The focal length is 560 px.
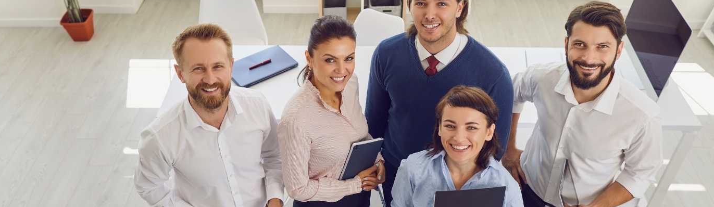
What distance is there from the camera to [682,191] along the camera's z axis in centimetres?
353

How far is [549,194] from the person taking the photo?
2353mm

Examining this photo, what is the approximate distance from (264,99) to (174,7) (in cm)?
383

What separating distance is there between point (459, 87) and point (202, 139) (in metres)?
0.95

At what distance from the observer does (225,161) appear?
2140 mm

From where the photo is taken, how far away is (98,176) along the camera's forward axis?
360 cm

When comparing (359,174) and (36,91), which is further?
(36,91)

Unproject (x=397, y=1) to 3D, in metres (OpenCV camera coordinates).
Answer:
(0.37, -0.94, 5.20)

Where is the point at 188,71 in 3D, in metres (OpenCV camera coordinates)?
(-0.59, -0.11, 1.96)

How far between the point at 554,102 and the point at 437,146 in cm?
51

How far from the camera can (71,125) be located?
403 centimetres

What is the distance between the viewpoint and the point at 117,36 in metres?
5.13

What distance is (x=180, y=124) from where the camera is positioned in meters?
2.03

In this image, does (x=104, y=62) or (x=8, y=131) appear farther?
(x=104, y=62)

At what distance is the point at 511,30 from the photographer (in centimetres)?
525

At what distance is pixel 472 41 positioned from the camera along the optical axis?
6.96ft

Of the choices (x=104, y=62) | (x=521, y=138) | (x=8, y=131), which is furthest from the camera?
(x=104, y=62)

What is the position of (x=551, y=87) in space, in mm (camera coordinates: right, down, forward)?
(739, -62, 2176)

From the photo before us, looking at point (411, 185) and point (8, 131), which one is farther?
point (8, 131)

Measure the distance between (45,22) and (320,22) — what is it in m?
4.36

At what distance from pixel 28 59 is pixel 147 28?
104 cm

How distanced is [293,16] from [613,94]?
3897mm

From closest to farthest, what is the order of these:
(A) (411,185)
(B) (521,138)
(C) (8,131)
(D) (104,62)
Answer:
(A) (411,185) < (B) (521,138) < (C) (8,131) < (D) (104,62)
